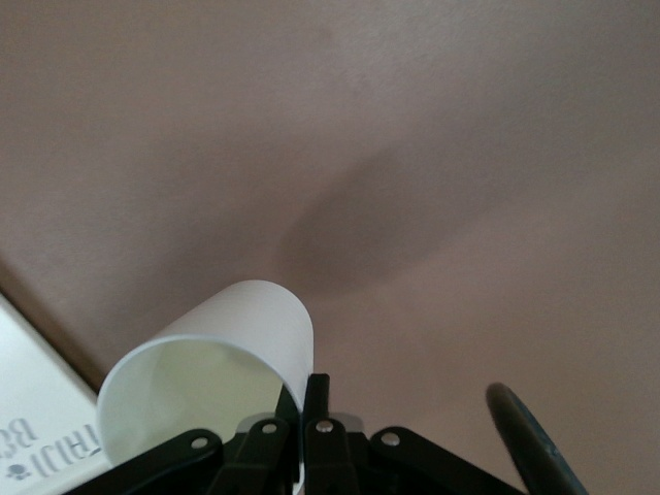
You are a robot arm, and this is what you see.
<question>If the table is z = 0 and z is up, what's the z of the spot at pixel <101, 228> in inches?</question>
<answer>0.0</answer>
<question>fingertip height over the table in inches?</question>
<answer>4.3</answer>
